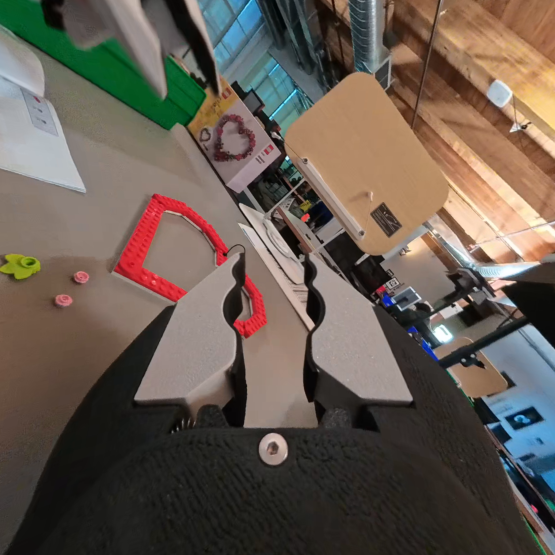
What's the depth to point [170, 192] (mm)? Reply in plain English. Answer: In this image, the depth of point [170, 192] is roughly 333 millimeters.
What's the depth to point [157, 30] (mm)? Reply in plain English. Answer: In this image, the depth of point [157, 30] is roughly 196 millimeters.
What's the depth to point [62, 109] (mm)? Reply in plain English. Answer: In this image, the depth of point [62, 109] is roughly 255 millimeters.
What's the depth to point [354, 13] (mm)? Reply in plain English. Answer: In this image, the depth of point [354, 13] is roughly 3046 millimeters.
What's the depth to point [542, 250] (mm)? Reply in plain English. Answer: In this image, the depth of point [542, 250] is roughly 4372 millimeters.
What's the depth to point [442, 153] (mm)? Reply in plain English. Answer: In this image, the depth of point [442, 153] is roughly 4930 millimeters.
